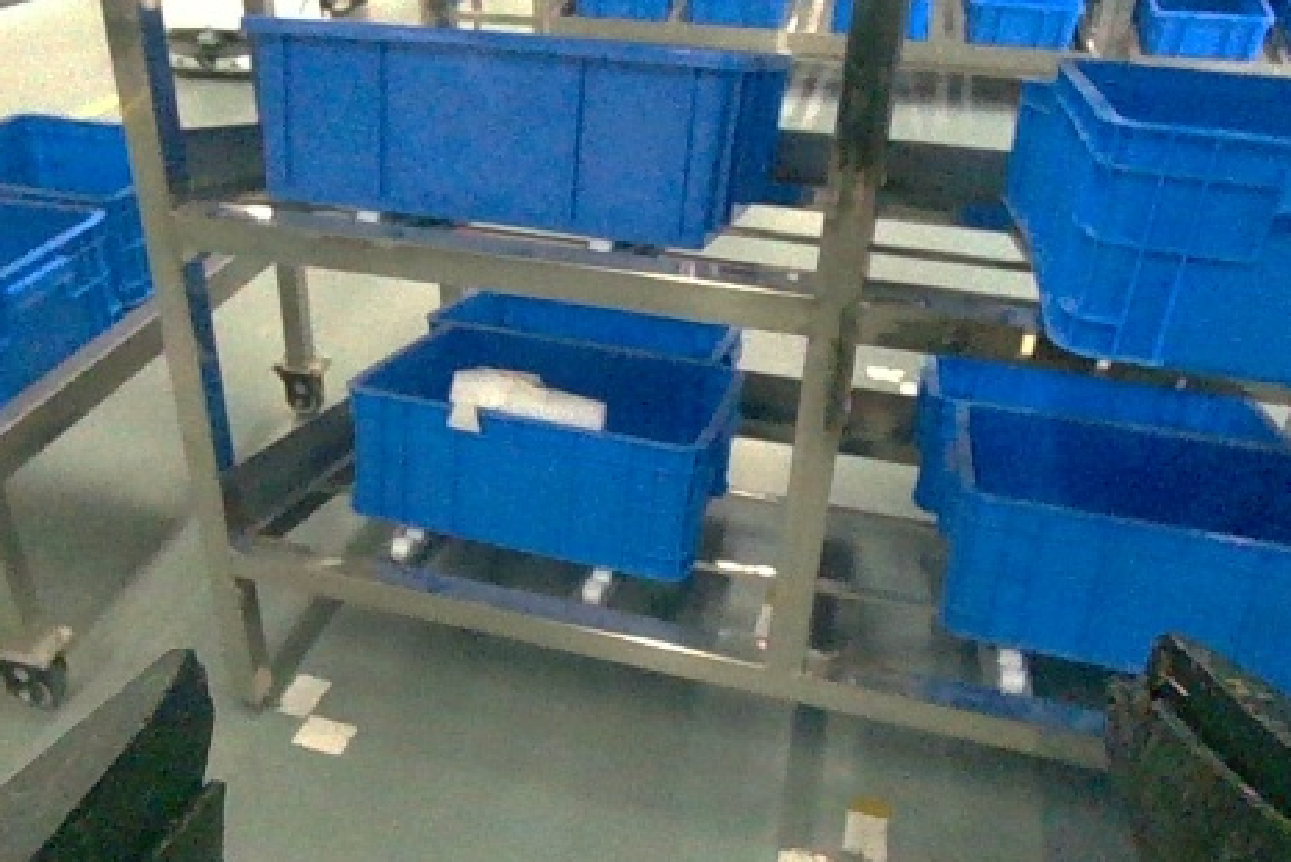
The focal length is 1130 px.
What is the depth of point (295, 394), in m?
2.054
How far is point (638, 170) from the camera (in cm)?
98.4
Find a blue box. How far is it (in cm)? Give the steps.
Position in the image: (613, 500)
Edges: (354, 411), (713, 478)
Size in the image = sqrt((713 - 354)^2 + (478 - 411)^2) = 365 px
Physical size: about 41.5 cm
Depth = focal length * physical size / size in the image = 1130 * 41.5 / 365 = 128.5 cm
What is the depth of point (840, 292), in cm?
91.5
